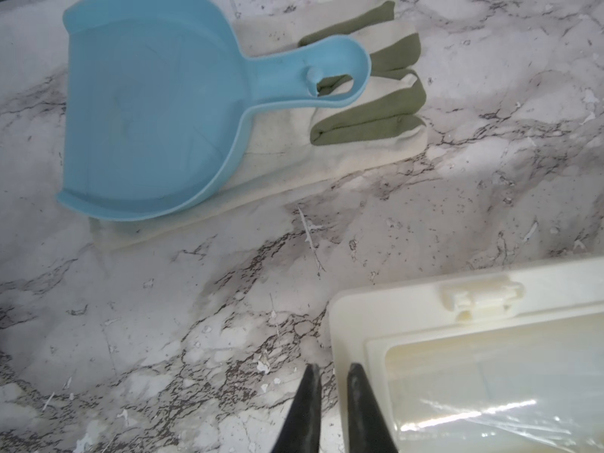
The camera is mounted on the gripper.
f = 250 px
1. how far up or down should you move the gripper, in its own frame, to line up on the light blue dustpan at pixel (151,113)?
up: 77 mm
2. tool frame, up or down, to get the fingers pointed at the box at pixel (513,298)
up
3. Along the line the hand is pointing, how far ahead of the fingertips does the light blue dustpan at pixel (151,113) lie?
126 mm
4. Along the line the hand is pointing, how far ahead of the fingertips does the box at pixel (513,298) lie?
15 mm
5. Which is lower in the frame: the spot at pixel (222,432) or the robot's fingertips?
the spot at pixel (222,432)
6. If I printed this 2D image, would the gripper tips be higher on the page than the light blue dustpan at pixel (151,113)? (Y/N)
N
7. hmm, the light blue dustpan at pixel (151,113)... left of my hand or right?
left
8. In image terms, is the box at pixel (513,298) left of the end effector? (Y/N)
N
